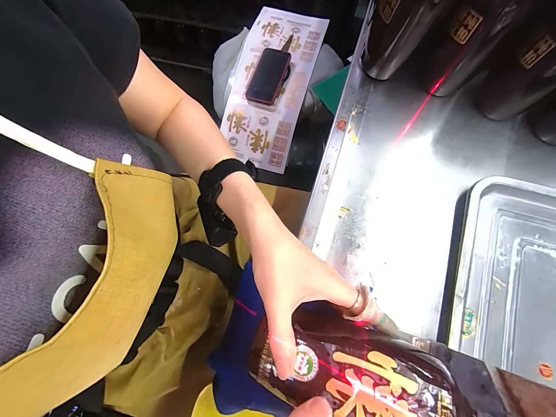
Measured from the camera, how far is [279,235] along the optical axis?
0.784ft

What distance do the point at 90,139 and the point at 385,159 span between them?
0.368 meters

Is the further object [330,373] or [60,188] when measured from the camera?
[330,373]

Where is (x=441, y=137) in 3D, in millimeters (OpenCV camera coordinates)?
(251, -109, 408)

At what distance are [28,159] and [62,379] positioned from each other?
0.142m

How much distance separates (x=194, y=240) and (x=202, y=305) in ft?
0.298

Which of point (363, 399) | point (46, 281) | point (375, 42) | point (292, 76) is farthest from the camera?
point (292, 76)

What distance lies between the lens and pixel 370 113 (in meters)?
0.431

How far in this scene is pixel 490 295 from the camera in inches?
13.63

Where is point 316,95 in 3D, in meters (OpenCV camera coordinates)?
(0.106, -0.309, 0.731)

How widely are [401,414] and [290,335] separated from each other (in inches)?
3.75

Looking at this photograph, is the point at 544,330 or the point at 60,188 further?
the point at 544,330

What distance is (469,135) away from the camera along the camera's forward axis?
40.6cm

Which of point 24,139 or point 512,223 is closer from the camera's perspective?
point 24,139

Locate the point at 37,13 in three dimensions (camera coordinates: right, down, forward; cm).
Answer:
(-13.8, -11.2, 15.3)

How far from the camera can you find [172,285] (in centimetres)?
34.2

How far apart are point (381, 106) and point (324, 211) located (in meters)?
0.205

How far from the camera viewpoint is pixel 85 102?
7.03 inches

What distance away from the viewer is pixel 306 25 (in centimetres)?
79.8

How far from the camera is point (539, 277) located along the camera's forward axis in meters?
0.346

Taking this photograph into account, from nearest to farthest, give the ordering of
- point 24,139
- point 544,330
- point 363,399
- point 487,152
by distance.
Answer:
1. point 24,139
2. point 363,399
3. point 544,330
4. point 487,152

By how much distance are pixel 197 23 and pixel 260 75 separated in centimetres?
54.5

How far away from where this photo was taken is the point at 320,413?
0.193 meters
